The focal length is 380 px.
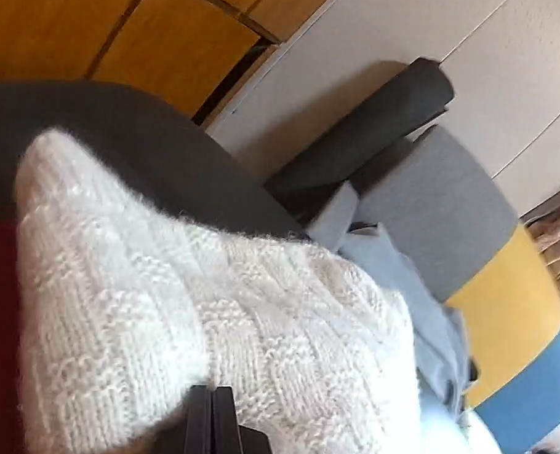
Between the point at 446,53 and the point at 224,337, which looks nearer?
the point at 224,337

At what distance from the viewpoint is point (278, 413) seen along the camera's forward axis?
0.124 metres

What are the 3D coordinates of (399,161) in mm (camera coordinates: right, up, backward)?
(356, 199, -1071)

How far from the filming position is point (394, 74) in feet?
3.898

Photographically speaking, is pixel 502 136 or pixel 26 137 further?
pixel 502 136

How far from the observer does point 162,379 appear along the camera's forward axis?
4.14 inches

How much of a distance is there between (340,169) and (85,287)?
3.600ft

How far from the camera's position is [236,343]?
14.2 centimetres

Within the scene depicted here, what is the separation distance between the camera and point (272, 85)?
133.0 centimetres

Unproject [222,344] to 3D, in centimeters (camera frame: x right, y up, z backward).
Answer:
(-2.2, -4.5, -13.8)

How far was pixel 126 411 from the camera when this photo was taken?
0.092m

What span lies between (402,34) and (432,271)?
79.3cm

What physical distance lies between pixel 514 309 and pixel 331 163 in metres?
0.757

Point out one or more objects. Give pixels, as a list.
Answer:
- cream knitted sweater (189, 311)

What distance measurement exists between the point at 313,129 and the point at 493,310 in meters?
0.857

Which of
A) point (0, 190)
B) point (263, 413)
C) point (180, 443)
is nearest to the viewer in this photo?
point (180, 443)

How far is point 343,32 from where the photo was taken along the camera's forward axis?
3.949 ft

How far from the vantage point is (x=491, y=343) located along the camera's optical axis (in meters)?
1.070
